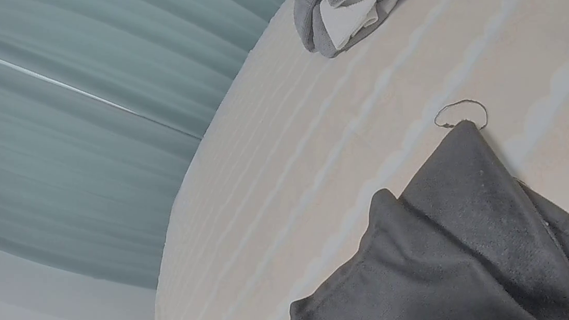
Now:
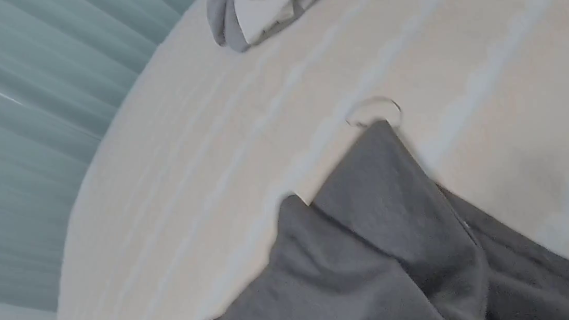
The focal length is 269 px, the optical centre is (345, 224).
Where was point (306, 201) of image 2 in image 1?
[397, 196]
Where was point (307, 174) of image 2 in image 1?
[398, 172]
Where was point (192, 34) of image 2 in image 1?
[281, 40]
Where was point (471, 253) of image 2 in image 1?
[552, 253]
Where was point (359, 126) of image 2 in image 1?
[447, 127]
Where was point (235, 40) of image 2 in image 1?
[325, 47]
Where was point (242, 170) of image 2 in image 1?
[338, 167]
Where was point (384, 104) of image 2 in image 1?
[470, 106]
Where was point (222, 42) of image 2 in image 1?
[312, 48]
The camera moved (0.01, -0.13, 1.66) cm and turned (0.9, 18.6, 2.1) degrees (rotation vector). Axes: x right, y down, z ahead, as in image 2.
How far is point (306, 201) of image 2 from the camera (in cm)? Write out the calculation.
In image 1: (397, 196)
Lens distortion: small
Without the rotation = (397, 196) rotated by (-0.9, -18.6, -2.1) degrees = (308, 200)
Shift in x = 308 - 306 = 2 px, too small to triangulate
Depth by eye: about 17.9 cm
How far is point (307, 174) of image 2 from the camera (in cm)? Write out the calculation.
In image 1: (398, 172)
Lens distortion: small
Without the rotation = (398, 172) rotated by (-0.9, -18.6, -2.1) degrees = (308, 177)
Shift in y = 177 - 174 = 3 px, too small to triangulate
Depth by eye: about 18.5 cm
